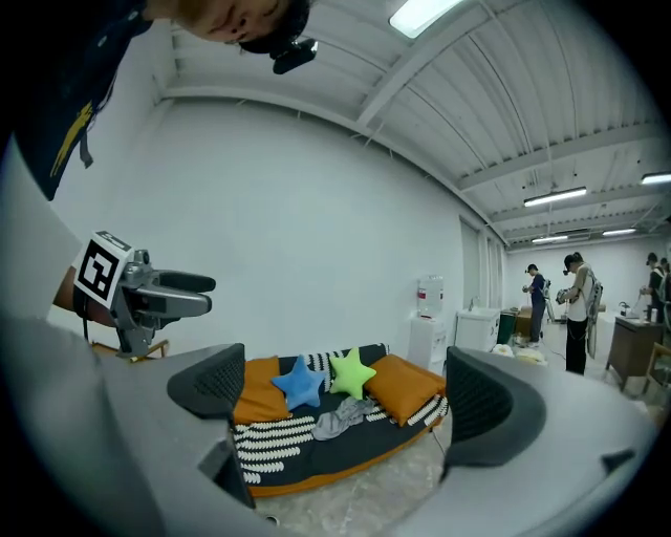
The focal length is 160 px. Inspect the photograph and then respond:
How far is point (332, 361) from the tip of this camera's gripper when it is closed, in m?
1.17

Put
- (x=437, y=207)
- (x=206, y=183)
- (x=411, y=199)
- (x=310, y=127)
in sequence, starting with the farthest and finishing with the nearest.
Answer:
(x=437, y=207), (x=411, y=199), (x=310, y=127), (x=206, y=183)

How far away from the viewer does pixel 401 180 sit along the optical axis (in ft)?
5.73

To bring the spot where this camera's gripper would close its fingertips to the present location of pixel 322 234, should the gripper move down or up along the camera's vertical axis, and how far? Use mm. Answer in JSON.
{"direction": "up", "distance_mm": 325}

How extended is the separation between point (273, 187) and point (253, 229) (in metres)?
0.36

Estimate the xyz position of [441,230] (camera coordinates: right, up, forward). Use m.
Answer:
(1.573, 0.591, 2.116)

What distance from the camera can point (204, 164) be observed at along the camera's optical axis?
2.661ft

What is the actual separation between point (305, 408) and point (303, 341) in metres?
0.47

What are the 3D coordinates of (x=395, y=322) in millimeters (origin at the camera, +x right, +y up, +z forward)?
(593, -552, 1532)

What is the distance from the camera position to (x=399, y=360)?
119.6cm

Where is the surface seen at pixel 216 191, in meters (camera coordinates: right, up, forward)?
(-0.835, 0.533, 0.861)

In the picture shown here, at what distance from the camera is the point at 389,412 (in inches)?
30.85

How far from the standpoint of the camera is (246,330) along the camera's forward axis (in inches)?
36.20

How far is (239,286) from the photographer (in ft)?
3.02

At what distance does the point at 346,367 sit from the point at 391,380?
0.33 meters

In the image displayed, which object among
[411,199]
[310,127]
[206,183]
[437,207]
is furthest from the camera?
[437,207]

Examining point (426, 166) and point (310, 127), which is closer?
point (310, 127)

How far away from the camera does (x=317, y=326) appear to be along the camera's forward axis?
115.3 centimetres

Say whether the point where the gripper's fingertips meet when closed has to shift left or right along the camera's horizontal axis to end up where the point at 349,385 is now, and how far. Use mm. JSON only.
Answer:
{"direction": "right", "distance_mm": 86}

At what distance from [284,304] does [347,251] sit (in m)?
0.66

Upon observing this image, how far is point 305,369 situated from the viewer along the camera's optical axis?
900 mm

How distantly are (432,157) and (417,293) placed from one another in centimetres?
196.8

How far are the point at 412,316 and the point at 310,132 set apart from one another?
86.36 inches

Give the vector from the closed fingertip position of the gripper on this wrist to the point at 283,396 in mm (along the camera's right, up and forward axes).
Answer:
(-324, -723, 669)

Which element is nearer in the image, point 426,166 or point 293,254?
point 293,254

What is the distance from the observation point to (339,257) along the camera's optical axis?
1.27m
